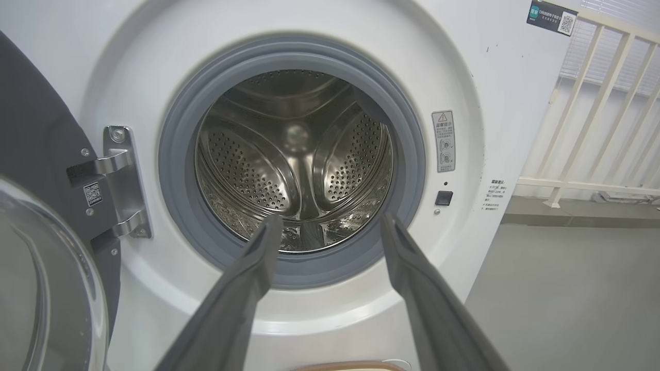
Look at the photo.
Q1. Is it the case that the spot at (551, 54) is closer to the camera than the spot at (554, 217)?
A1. yes

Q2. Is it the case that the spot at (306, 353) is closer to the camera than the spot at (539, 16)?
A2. no

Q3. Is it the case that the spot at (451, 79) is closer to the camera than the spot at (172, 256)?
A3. yes

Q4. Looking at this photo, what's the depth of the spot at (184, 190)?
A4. approx. 29.5 cm

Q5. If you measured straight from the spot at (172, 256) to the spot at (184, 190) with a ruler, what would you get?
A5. approx. 10.0 cm

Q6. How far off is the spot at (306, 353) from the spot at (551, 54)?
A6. approx. 53.9 cm

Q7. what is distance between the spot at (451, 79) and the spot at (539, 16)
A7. approx. 11.2 cm

